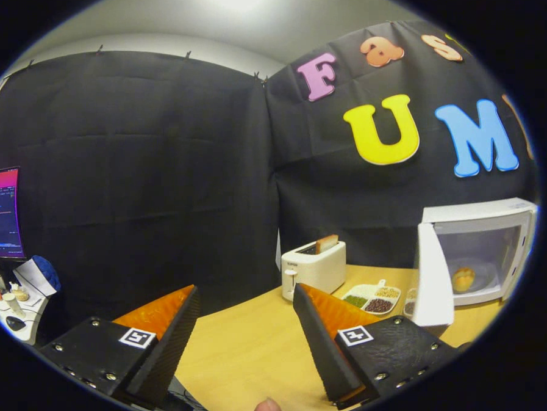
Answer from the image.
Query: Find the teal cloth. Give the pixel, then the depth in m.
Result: Not in the image
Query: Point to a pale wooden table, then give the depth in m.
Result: [248, 347], 0.316 meters
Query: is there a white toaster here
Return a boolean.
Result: True
